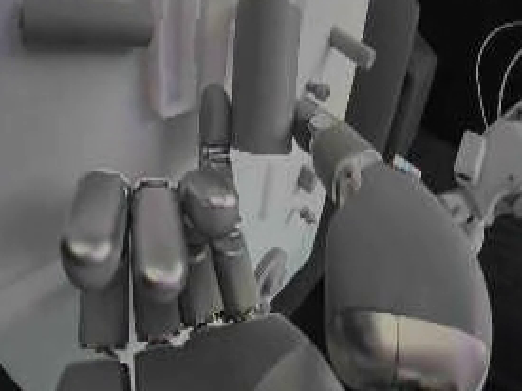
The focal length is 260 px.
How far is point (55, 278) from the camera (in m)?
0.10
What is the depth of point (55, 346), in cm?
10.9
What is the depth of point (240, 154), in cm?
18.3
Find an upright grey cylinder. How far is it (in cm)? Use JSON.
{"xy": [264, 65], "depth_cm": 11.5}
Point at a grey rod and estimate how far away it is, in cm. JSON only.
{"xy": [78, 18], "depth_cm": 7.0}
